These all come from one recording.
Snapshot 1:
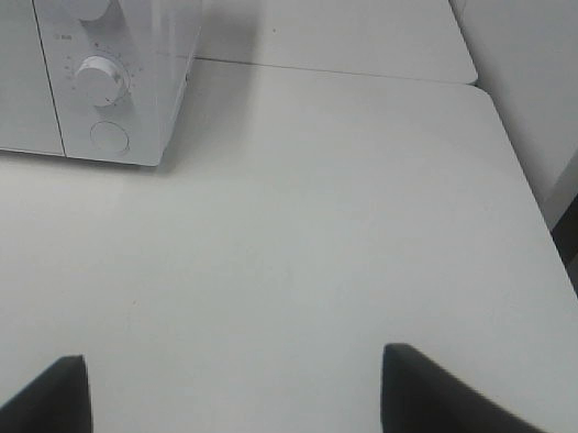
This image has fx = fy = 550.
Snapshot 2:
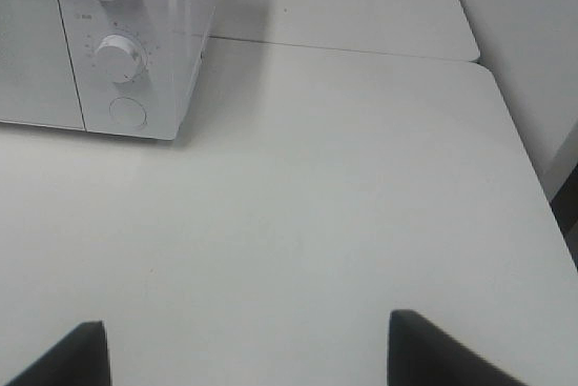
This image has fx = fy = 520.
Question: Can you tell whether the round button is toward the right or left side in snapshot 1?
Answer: left

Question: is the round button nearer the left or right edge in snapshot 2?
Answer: left

